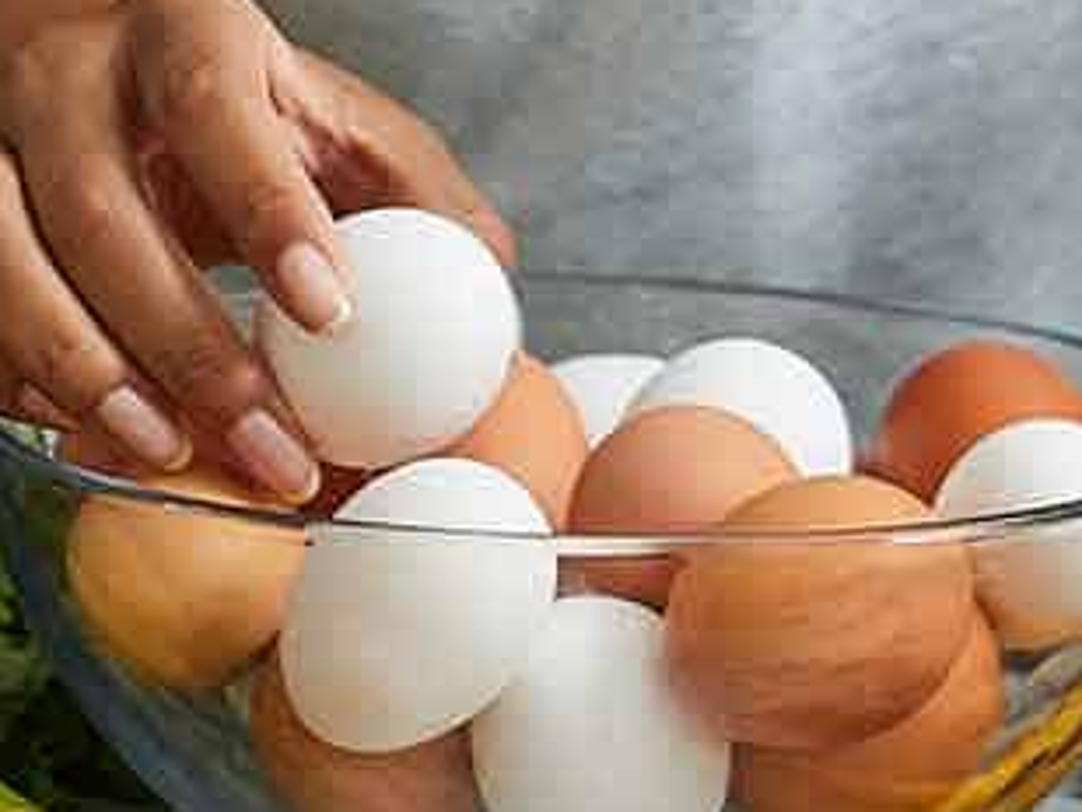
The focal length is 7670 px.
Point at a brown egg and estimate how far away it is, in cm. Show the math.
Location: (817, 617)
Opposite edges: (677, 673), (964, 554)
Size in the image = √((964 − 677)² + (673 − 554)²) = 311 px
Real size ≈ 5.4 cm
Depth = focal length × real size / size in the image = 7670 × 5.4 / 311 = 133.2 cm
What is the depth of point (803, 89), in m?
1.738
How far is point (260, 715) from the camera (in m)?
1.366
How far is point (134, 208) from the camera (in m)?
1.441
